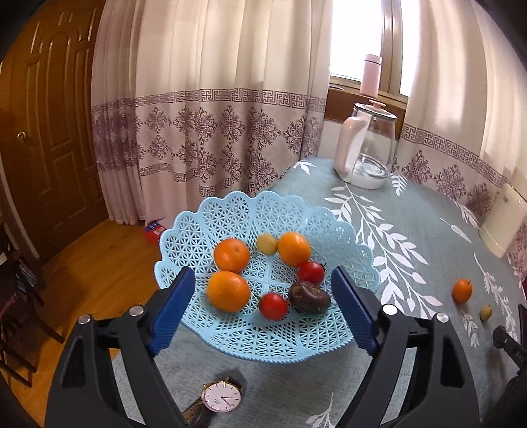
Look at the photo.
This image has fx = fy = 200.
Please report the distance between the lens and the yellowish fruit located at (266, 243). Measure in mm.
245 millimetres.

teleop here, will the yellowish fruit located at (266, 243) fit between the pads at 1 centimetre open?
no

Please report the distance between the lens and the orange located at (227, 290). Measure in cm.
It's roughly 17.1 centimetres from the lens.

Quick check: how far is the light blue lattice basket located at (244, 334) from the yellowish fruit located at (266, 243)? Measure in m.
Close to 0.117 metres.

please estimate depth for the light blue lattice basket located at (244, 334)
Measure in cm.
Its depth is about 15.3 centimetres.

